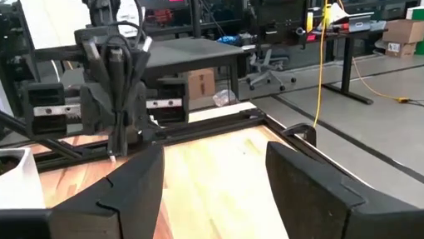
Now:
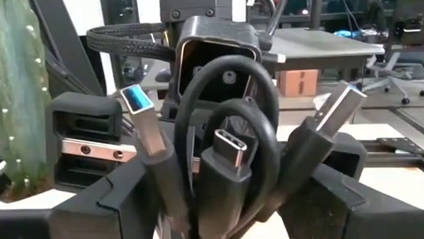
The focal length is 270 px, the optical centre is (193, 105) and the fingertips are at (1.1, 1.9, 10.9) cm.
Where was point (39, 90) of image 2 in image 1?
out of view
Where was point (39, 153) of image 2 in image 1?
out of view
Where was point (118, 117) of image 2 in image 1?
[62, 89]
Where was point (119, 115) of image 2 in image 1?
[62, 88]
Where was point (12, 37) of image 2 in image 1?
out of view
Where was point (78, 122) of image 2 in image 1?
[40, 97]
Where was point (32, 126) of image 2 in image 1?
out of view
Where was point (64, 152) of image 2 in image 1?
[36, 115]
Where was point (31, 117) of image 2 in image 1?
out of view
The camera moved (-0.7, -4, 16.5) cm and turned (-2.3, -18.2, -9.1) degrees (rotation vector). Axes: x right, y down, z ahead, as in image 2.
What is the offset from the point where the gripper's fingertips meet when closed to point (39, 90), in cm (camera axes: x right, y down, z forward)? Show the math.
Match in image 1: out of view, so can't triangulate
Depth by eye ≈ 28.2 cm
Right of the camera = (x − centre x) × depth / focal length = (39 − 193) × 28.2 / 270 = -16.1 cm
Down from the camera = (y − centre y) × depth / focal length = (90 − 105) × 28.2 / 270 = -1.6 cm
Offset = (right, down, depth) − fingertips = (-16.1, -1.6, 28.2) − (1.1, 1.9, 10.9) = (-17.2, -3.5, 17.3) cm
Would the fingertips close on that exact spot? no
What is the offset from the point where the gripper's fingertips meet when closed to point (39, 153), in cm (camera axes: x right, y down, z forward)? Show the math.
Match in image 1: out of view, so can't triangulate
Depth by eye ≈ 30.1 cm
Right of the camera = (x − centre x) × depth / focal length = (39 − 193) × 30.1 / 270 = -17.2 cm
Down from the camera = (y − centre y) × depth / focal length = (153 − 105) × 30.1 / 270 = 5.4 cm
Offset = (right, down, depth) − fingertips = (-17.2, 5.4, 30.1) − (1.1, 1.9, 10.9) = (-18.3, 3.5, 19.2) cm
Would the fingertips close on that exact spot? no
